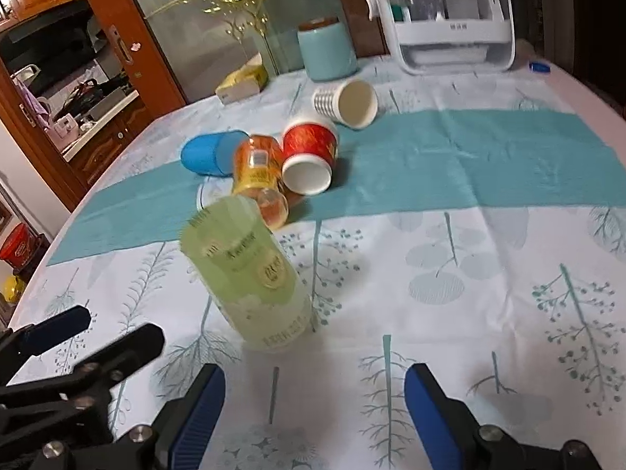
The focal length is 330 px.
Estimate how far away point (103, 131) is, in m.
1.34
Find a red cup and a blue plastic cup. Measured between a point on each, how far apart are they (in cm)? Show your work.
Red cup: pixel (308, 136), depth ≈ 32.9 cm
Blue plastic cup: pixel (208, 155), depth ≈ 40.2 cm
Difference in the image plane ≈ 13.8 cm
Depth difference = 40.2 − 32.9 = 7.3 cm
Total distance = √(difference in the image plane² + depth difference²) = √(13.8² + 7.3²) = 15.6 cm
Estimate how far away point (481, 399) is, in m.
0.18
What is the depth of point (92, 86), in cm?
132.0
